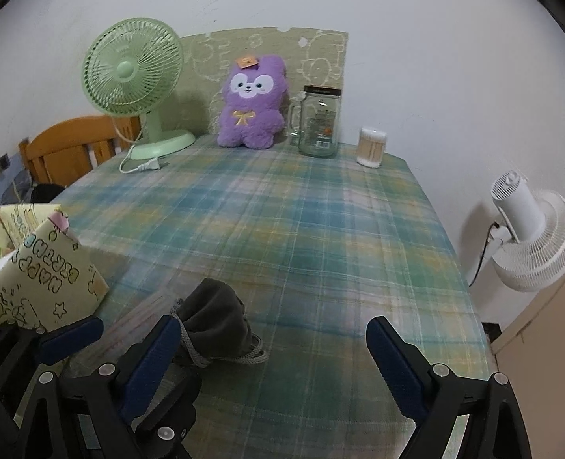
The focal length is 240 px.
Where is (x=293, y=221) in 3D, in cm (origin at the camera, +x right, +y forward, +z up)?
(1.3, 28.1, 0.9)

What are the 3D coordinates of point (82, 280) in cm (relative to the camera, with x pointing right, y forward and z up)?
(-16.4, 14.6, -3.8)

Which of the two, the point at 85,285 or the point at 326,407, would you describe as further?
the point at 85,285

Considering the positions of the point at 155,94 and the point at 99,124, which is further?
the point at 99,124

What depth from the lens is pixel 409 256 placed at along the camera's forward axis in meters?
0.24

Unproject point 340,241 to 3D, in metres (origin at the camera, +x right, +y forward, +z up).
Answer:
(0.062, 0.257, -0.012)

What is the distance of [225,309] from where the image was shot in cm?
13.7

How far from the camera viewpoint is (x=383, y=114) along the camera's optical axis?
0.48 metres

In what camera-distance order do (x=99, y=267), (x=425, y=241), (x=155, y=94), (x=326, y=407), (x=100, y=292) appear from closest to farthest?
(x=326, y=407) → (x=100, y=292) → (x=99, y=267) → (x=425, y=241) → (x=155, y=94)

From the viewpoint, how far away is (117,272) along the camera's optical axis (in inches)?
8.04

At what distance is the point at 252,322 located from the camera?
0.17 meters

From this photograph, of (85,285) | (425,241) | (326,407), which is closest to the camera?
(326,407)

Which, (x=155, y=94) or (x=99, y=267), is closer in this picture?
(x=99, y=267)

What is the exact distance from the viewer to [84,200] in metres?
0.32

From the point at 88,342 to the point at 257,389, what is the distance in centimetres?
11.9

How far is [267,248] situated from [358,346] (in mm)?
130

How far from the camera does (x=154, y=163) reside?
0.40 m

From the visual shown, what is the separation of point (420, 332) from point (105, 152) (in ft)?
3.01

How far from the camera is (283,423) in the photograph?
4.50 inches

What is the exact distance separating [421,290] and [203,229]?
240 millimetres

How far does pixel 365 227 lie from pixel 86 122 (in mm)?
888

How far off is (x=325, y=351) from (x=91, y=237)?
0.30 m

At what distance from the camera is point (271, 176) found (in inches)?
14.88
